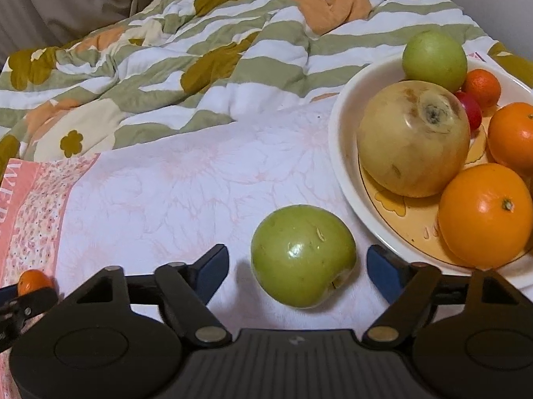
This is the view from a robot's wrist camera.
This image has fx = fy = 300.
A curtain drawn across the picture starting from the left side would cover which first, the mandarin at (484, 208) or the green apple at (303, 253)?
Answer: The green apple.
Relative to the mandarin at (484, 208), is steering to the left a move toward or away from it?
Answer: Away from.
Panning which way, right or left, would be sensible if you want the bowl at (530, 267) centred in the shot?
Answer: Right.
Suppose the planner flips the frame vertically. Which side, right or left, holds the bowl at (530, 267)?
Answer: Right.
